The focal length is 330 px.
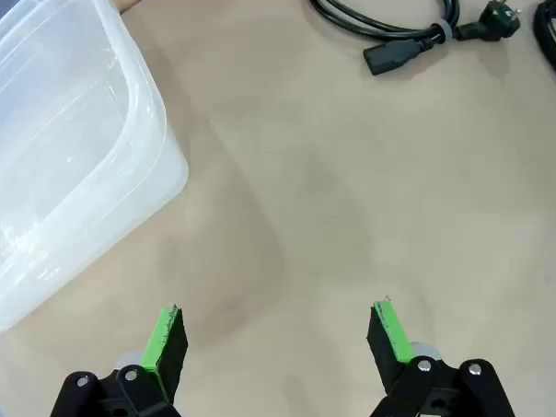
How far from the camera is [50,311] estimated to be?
24.6 centimetres

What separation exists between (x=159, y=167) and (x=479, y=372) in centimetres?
18.4

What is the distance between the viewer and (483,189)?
0.23m

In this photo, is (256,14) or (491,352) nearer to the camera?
(491,352)

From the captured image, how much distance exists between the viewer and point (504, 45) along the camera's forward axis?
0.798 feet

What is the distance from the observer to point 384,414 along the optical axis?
71 mm

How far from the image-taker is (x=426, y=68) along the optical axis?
9.70 inches

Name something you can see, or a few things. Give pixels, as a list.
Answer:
- clear plastic container (158, 112)

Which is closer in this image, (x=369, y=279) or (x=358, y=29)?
(x=369, y=279)

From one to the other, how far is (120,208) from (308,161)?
0.14 m

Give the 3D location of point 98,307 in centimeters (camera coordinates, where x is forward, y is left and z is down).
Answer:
(24.2, 15.0, 8.2)

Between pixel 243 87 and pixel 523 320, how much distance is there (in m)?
0.30

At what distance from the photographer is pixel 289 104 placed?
0.827 ft

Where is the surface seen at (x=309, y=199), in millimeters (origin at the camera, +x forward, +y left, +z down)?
(239, -23, -7)

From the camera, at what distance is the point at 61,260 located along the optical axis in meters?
0.19

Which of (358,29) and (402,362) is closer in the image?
(402,362)

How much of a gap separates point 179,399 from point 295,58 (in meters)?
0.29

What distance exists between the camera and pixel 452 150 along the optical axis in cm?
23.4
